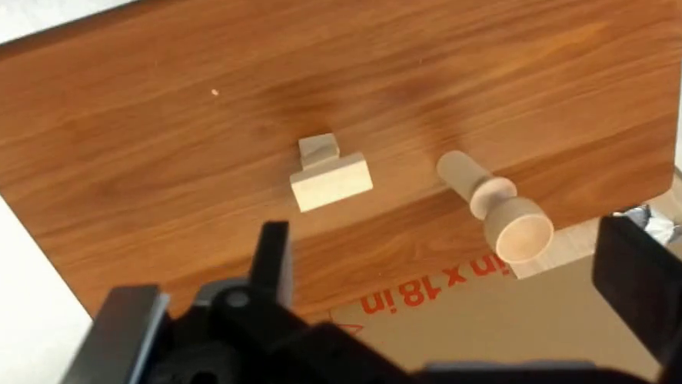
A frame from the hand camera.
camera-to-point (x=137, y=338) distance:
10.1 cm.
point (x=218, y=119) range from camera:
45.3 cm.
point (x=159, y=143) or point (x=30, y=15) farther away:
Point (x=30, y=15).
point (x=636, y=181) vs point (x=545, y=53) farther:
Point (x=636, y=181).
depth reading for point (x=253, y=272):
12.8 cm.
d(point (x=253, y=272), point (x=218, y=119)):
34.3 cm.
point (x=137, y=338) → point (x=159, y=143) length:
37.5 cm.
